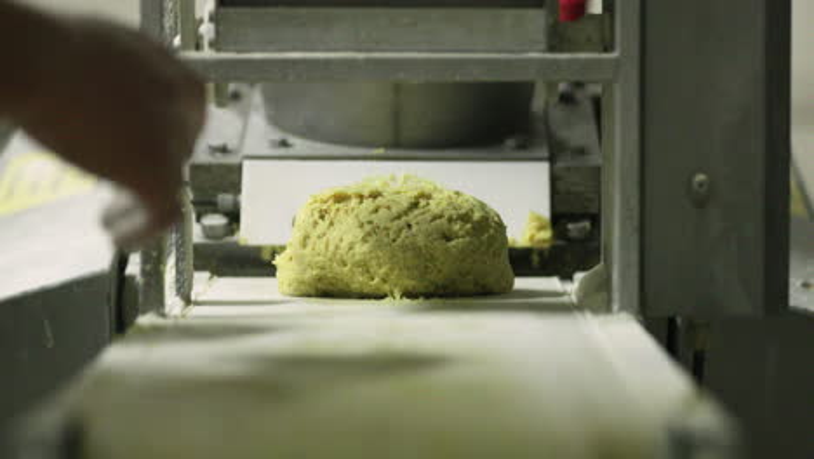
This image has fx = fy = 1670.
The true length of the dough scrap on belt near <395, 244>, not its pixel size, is 0.17 meters.
